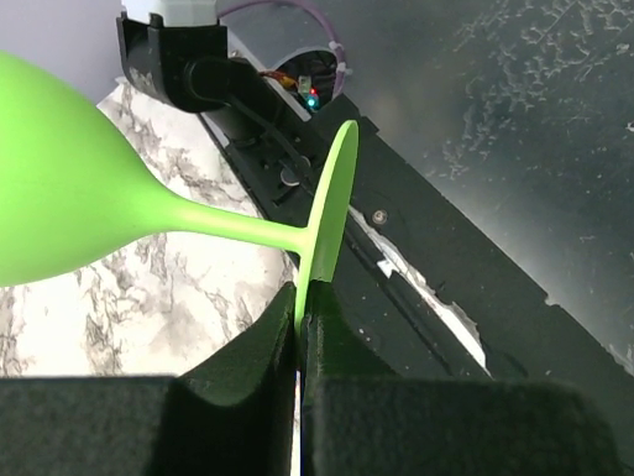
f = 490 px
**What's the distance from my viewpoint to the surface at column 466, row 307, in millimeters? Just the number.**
326

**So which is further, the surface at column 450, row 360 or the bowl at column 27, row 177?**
surface at column 450, row 360

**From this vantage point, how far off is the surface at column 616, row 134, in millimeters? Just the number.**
328

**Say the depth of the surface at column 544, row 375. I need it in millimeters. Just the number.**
289

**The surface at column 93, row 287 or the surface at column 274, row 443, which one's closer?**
surface at column 274, row 443

